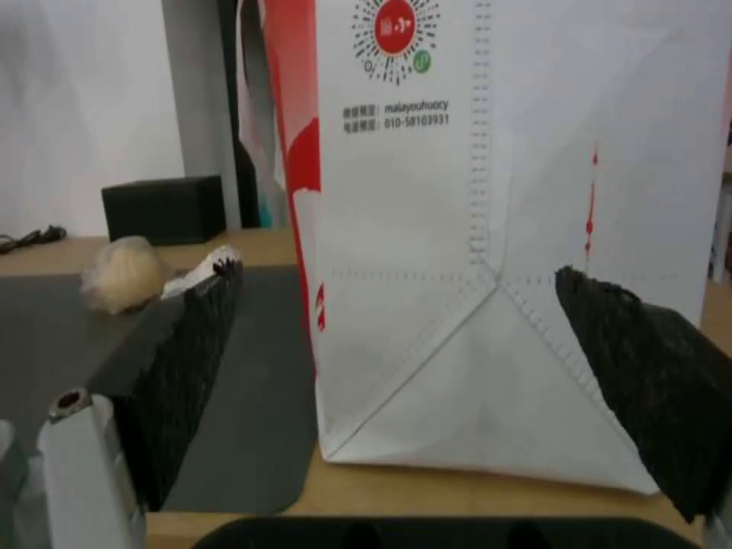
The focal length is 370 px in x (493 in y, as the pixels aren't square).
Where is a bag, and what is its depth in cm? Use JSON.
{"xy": [479, 146], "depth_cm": 18.7}
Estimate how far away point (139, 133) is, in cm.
84.9
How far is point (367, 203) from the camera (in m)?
0.206
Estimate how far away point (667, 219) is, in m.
0.176
